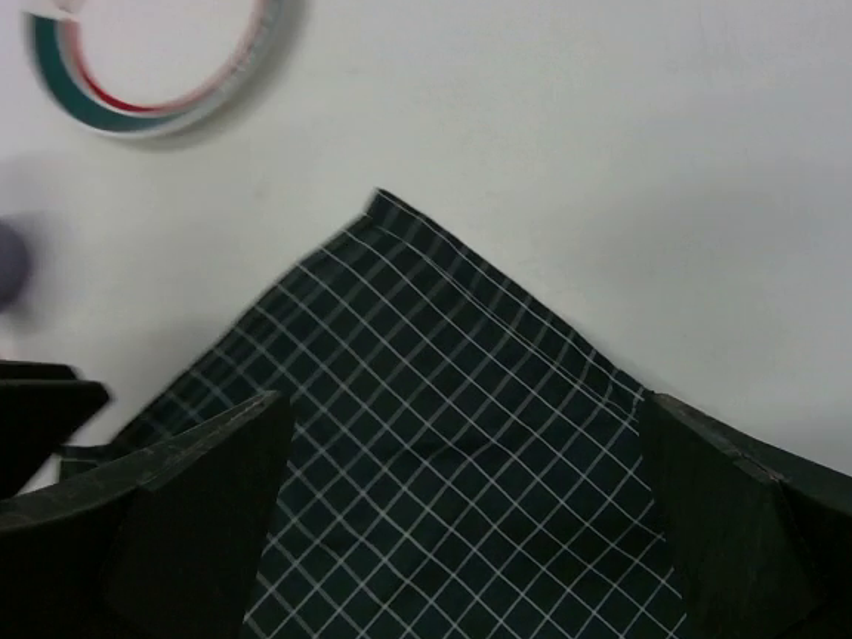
Is the gripper located right or left of the plate at 136,51 in the camera view?
a. left b. right
Answer:
b. right
To get the plate at 136,51 over to the dark green checked cloth at 465,531, would it have to go right or left in the image?
a. right b. left
Answer:
a. right
Should the plate at 136,51 go down or up in the frame in order to reach the dark green checked cloth at 465,531?
a. up b. down
Answer:
b. down
